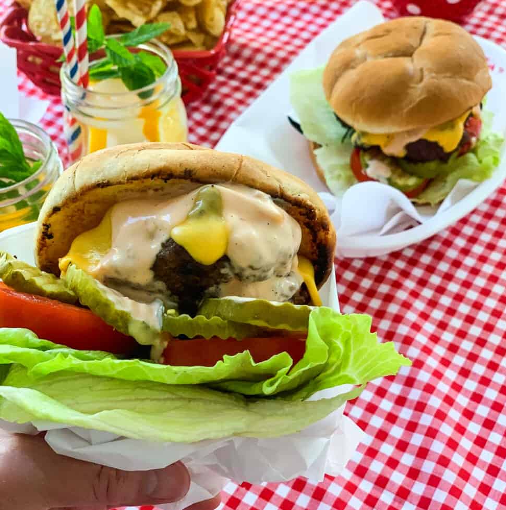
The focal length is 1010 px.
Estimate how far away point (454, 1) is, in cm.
72.8
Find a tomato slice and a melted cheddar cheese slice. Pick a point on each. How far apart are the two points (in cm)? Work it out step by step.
Tomato slice: pixel (230, 348), depth ≈ 40.3 cm
Melted cheddar cheese slice: pixel (432, 134), depth ≈ 60.7 cm
Gap across the image ≈ 16.0 cm
Depth gap = 60.7 - 40.3 = 20.4 cm
Straight-line distance = √(gap across the image² + depth gap²) = √(16.0² + 20.4²) = 25.9 cm
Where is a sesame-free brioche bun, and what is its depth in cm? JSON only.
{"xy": [171, 182], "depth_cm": 40.7}
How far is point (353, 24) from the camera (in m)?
0.703
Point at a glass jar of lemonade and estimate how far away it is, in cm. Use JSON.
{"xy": [123, 109], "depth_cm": 55.9}
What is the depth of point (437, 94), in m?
0.593
